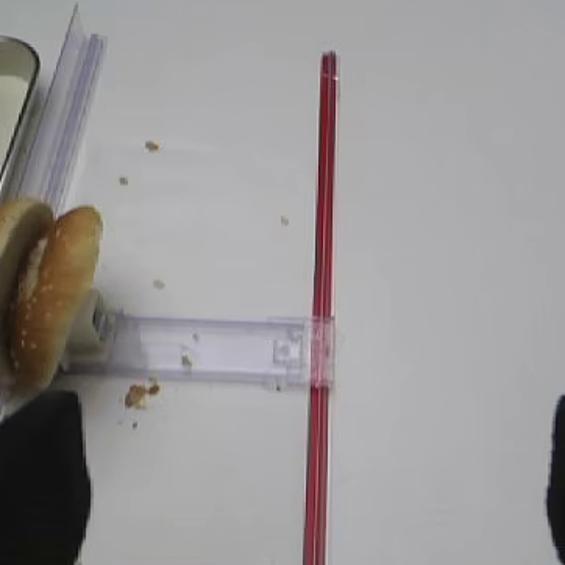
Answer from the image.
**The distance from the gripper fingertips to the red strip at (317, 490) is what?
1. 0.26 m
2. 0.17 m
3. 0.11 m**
1. 0.26 m

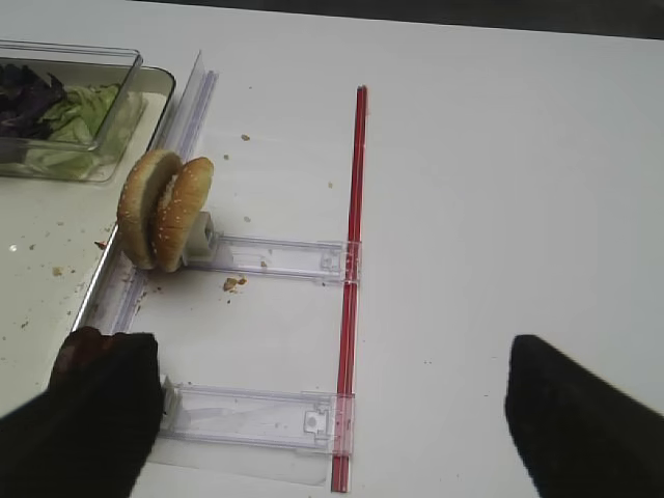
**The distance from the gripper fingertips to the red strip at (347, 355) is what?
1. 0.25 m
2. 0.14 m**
1. 0.25 m

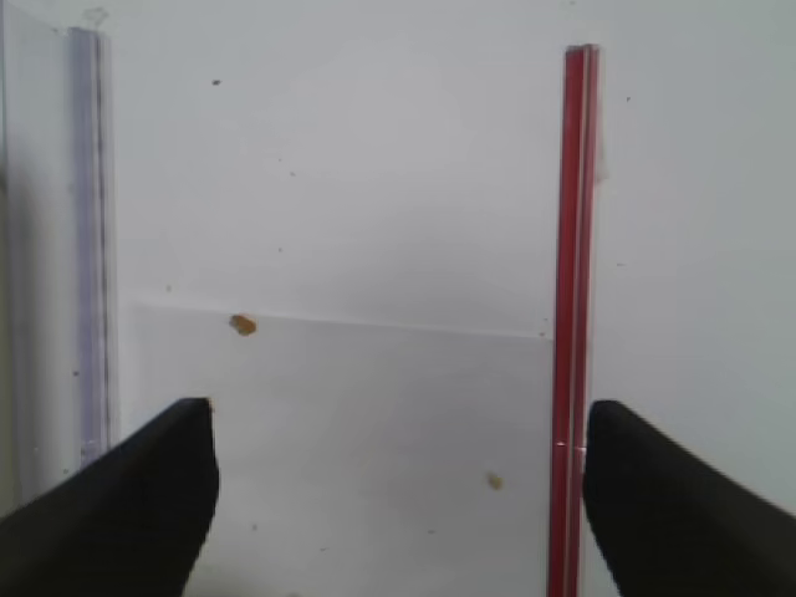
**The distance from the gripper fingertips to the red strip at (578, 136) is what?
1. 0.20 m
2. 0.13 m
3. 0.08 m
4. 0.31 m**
2. 0.13 m

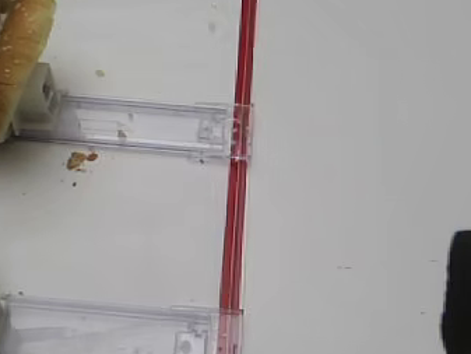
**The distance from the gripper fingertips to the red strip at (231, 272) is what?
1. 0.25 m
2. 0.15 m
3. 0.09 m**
1. 0.25 m

